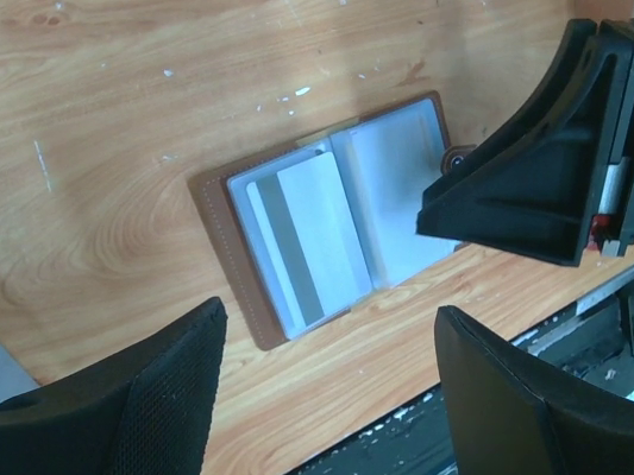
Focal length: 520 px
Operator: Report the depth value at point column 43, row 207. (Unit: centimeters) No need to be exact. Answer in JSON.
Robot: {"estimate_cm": 23}
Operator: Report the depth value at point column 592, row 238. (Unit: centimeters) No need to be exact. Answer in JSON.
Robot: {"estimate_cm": 24}
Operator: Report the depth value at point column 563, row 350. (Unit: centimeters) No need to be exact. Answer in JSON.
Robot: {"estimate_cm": 41}
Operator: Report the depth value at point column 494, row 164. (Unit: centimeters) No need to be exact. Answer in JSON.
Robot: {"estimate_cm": 24}
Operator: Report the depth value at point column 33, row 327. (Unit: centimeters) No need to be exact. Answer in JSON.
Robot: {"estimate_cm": 24}
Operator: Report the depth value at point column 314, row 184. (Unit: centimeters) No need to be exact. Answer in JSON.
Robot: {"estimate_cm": 28}
